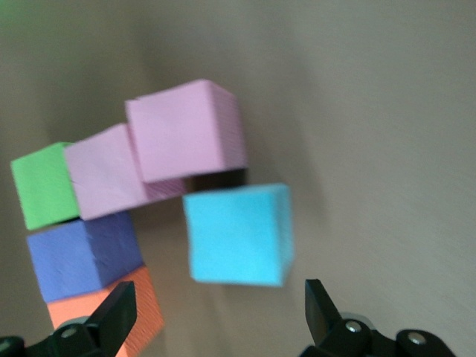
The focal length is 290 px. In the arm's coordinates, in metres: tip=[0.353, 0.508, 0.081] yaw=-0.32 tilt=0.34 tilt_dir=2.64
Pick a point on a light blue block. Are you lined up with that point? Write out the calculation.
Light blue block: pixel (238, 235)
Where the gripper would land: (236, 267)
Error right in the image ≈ 0.002 m
Error up in the image ≈ 0.022 m
Image right, in the arm's axes = (cos(yaw), sin(yaw)) = (cos(-0.32), sin(-0.32)) = (0.949, -0.315)
Image up, in the arm's axes = (-sin(yaw), cos(yaw)) = (0.315, 0.949)
Move = error right × image right + error up × image up = 0.002 × (0.949, -0.315) + 0.022 × (0.315, 0.949) = (0.009, 0.020) m
New position = tip + move = (0.353, 0.508) + (0.009, 0.020) = (0.362, 0.528) m
Distance to move = √(0.009² + 0.020²) = 0.022 m
Lined up (within 0.02 m)? 0.022 ≥ 0.02, so no
